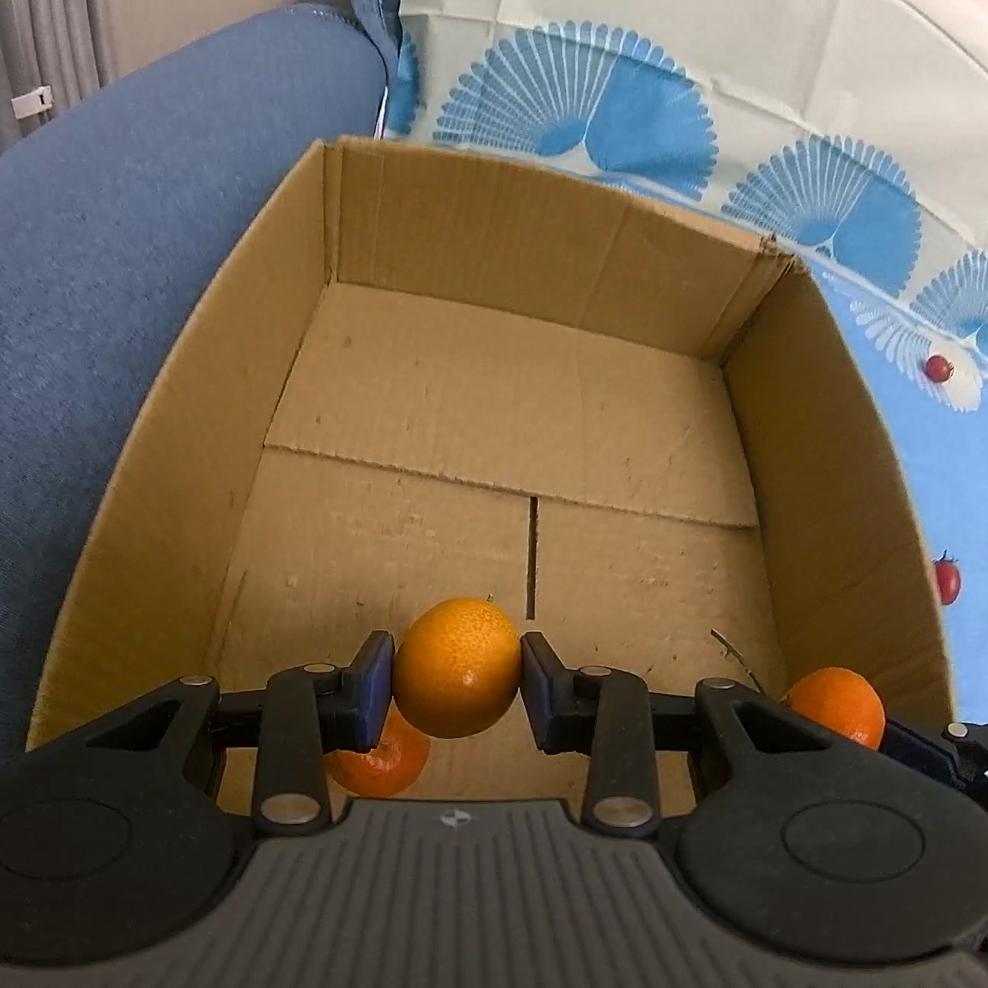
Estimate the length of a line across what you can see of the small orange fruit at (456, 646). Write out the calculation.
Actual span ≈ 3.4 cm
Endpoints: (456, 598), (456, 736)
Span in the image = 736 − 598 = 138 px
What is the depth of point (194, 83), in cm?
24.0
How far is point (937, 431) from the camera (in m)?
0.407
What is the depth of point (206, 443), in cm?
19.1
